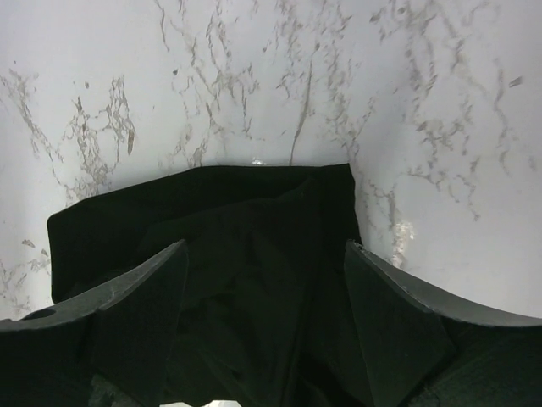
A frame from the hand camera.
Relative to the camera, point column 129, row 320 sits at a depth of 3.4 inches.
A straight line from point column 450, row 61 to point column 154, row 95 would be 8.3 inches long.
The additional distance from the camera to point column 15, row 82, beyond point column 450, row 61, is 3.7 inches.
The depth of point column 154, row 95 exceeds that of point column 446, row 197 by 1.7 inches.
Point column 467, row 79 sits 7.9 inches from the camera.
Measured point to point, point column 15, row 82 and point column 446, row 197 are 14.5 inches apart.
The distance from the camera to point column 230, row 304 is 8.9 inches.
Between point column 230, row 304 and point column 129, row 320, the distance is 5.8 inches.
